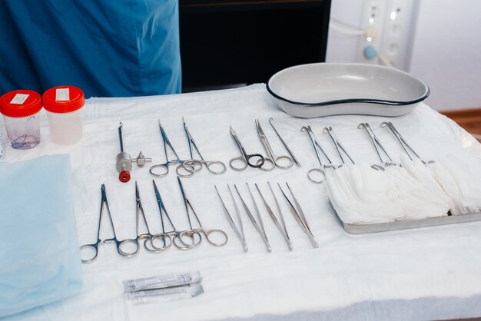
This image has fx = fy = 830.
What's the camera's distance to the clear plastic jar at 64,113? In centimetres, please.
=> 127.7 centimetres
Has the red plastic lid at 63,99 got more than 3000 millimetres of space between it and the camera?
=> no
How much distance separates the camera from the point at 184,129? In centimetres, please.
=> 135.8 centimetres
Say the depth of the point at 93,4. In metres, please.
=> 1.464 metres
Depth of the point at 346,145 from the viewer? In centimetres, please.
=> 132.2 centimetres
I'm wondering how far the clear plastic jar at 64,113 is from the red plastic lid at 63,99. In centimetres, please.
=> 2.1 centimetres
